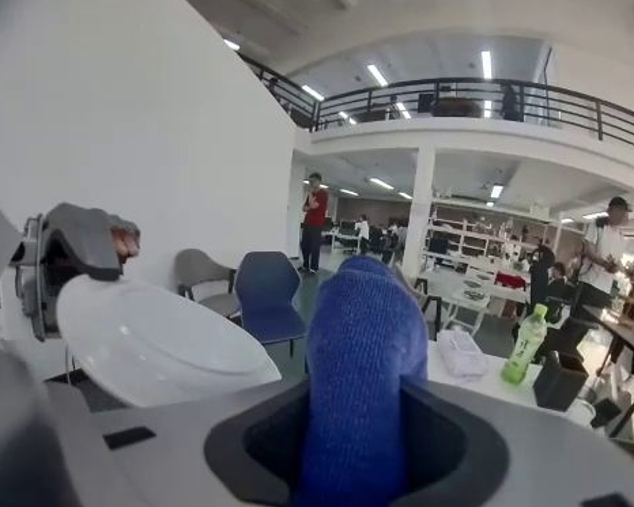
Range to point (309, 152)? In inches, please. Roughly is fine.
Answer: about 163in
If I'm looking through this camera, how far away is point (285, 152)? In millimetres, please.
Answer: about 2076mm
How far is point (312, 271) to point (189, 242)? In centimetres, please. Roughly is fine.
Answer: about 269cm
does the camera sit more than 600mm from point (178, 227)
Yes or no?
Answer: yes
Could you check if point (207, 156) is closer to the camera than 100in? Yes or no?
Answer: yes
